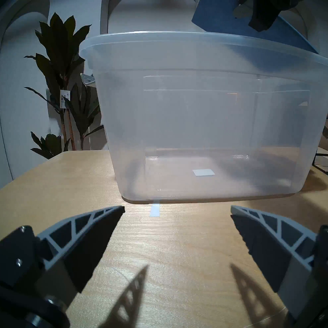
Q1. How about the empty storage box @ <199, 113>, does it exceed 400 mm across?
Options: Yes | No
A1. No

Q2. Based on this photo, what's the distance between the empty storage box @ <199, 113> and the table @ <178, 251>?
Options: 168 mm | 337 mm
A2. 168 mm

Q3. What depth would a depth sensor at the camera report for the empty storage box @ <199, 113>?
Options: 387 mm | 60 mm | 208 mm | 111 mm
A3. 208 mm

